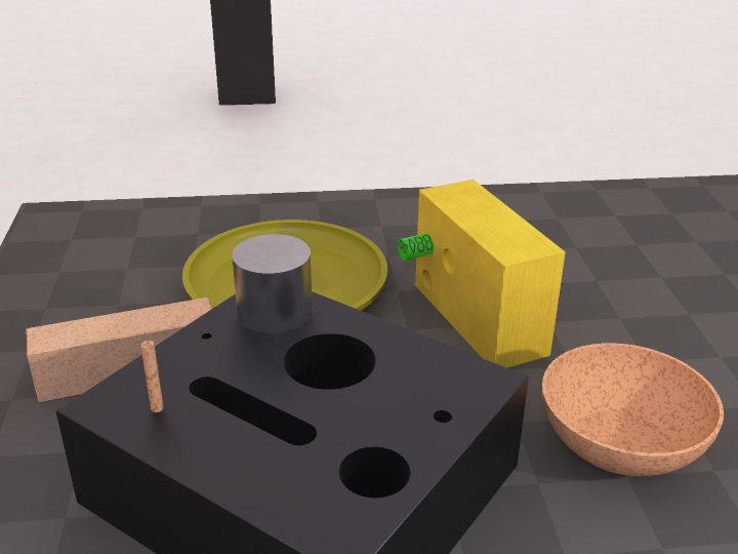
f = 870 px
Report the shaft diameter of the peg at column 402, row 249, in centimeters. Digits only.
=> 1.5
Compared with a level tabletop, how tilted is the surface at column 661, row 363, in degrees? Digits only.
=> 80
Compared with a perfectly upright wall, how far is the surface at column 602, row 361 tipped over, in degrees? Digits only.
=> 20
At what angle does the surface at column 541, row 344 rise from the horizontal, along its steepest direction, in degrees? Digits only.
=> 90
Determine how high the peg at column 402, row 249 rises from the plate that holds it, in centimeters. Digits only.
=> 2.0
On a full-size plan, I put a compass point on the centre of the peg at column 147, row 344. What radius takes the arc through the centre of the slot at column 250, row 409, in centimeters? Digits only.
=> 4.5
